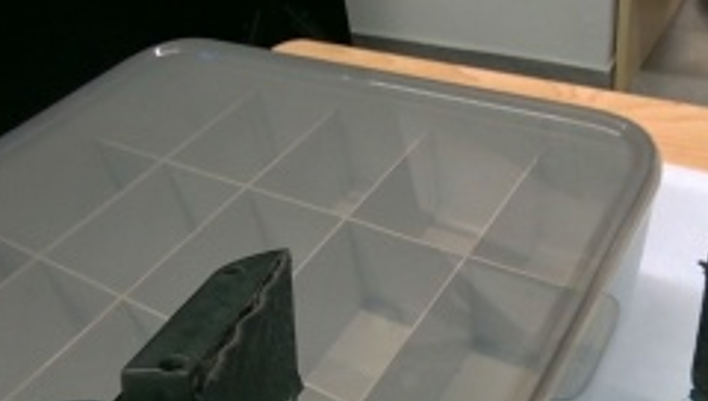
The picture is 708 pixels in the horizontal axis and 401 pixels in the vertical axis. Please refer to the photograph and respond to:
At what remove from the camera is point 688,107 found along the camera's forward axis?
42.3cm

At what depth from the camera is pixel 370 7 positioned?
169.0 centimetres

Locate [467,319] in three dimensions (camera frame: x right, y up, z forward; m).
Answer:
(0.047, -0.049, 0.254)

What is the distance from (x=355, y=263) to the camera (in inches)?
11.71

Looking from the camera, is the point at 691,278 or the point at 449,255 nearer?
the point at 449,255

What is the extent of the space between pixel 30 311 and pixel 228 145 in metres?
0.127

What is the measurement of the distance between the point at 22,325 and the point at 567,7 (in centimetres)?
135.1

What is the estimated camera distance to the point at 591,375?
25.2cm

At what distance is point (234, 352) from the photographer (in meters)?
0.076

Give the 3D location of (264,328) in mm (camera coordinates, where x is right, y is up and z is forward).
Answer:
(-12, -17, 85)

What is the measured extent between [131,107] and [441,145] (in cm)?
18.9

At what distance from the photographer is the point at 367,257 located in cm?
29.4

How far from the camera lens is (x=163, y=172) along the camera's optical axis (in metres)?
0.358

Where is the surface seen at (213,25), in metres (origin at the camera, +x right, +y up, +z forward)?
(-0.281, 0.359, 1.405)

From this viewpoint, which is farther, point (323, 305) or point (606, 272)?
point (323, 305)

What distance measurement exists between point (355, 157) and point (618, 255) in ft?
0.546

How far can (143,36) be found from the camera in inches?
51.51

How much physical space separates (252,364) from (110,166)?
12.38 inches

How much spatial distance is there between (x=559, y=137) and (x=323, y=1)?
4.336ft

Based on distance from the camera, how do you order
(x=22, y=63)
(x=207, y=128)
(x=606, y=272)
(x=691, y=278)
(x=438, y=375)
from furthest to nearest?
(x=22, y=63)
(x=207, y=128)
(x=691, y=278)
(x=438, y=375)
(x=606, y=272)

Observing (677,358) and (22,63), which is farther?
(22,63)

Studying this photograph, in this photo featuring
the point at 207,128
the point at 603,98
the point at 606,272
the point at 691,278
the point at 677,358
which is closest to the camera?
the point at 606,272

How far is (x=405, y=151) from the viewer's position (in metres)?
0.327
